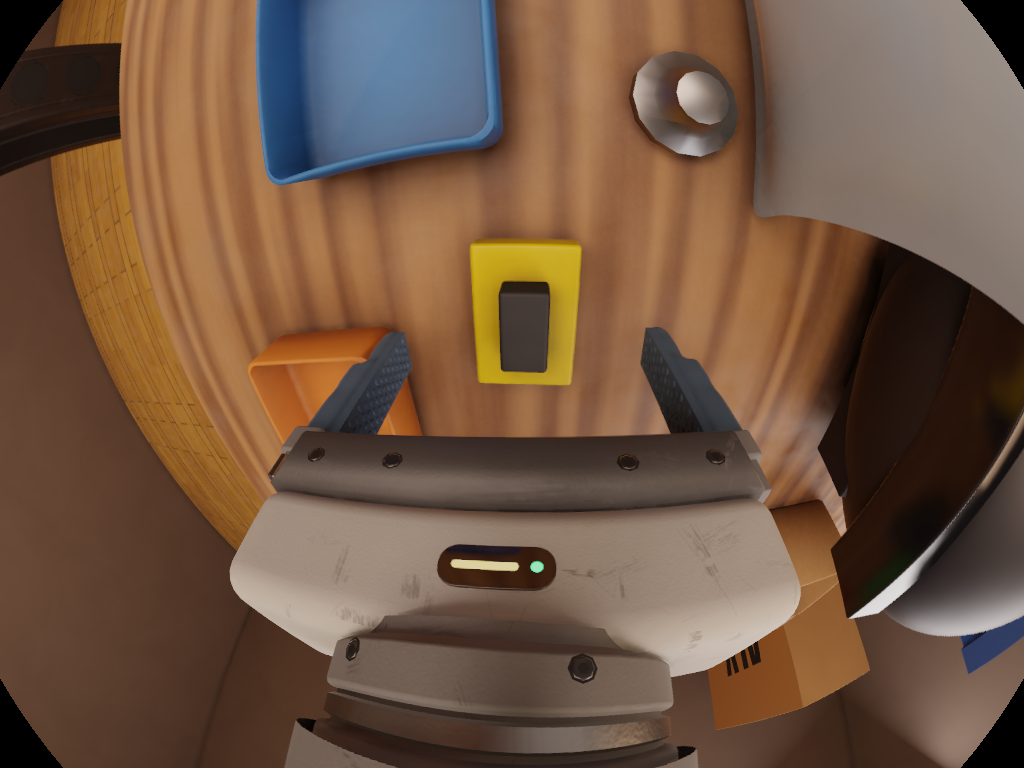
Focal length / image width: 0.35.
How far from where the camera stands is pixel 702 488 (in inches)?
2.44

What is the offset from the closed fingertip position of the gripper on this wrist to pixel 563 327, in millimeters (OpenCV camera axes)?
(19, -10, 6)

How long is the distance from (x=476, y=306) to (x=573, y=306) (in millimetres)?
46

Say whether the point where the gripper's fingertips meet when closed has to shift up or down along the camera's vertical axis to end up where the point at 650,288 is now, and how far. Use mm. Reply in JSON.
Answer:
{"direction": "up", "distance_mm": 31}

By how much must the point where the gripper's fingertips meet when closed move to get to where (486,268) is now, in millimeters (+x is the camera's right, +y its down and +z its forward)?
(-17, -35, -8)

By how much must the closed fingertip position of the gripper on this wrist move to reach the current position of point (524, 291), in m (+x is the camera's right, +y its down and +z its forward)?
(0.000, -0.021, -0.018)

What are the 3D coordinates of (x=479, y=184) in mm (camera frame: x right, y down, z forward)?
(-15, -91, 145)

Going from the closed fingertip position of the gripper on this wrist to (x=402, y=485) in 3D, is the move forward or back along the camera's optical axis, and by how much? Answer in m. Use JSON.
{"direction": "back", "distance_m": 0.095}

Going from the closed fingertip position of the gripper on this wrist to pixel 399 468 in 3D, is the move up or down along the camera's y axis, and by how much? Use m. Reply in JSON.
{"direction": "down", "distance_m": 0.035}

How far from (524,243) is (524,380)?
2.82 inches

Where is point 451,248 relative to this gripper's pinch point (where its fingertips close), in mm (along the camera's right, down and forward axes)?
(-35, -49, 1)

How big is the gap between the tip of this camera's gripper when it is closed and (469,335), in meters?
0.041

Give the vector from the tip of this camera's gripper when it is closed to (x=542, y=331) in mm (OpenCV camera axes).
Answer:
(8, -6, -9)

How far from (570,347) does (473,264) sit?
0.204 ft

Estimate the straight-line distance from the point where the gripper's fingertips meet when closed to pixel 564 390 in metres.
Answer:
0.055

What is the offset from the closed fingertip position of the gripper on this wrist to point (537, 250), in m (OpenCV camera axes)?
(0.006, -0.041, -0.014)

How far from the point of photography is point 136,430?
4.080 ft

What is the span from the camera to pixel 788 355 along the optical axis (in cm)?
18.1

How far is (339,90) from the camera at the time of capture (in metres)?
0.114

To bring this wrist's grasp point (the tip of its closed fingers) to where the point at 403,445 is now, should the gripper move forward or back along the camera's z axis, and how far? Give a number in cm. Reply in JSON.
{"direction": "back", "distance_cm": 8.5}
